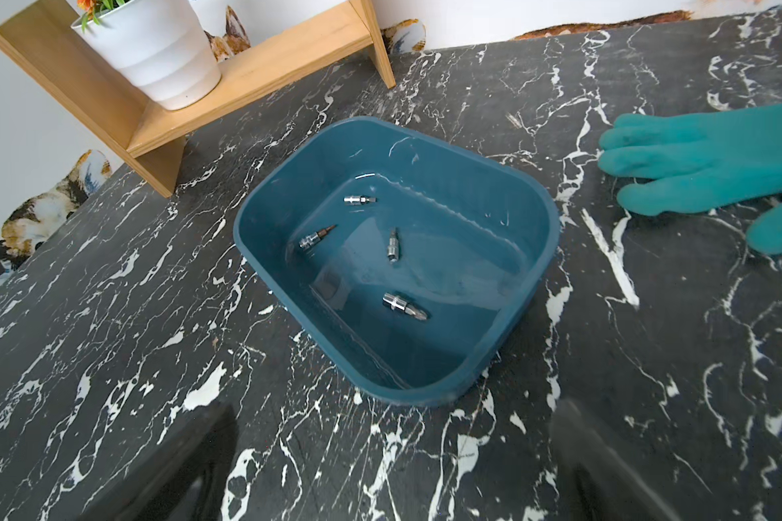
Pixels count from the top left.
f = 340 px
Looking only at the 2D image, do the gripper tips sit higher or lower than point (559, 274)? The gripper tips are lower in the 2D image.
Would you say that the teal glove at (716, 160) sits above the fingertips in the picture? Yep.
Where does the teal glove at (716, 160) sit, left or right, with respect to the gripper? The teal glove at (716, 160)? right.
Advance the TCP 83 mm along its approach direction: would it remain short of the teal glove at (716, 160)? yep
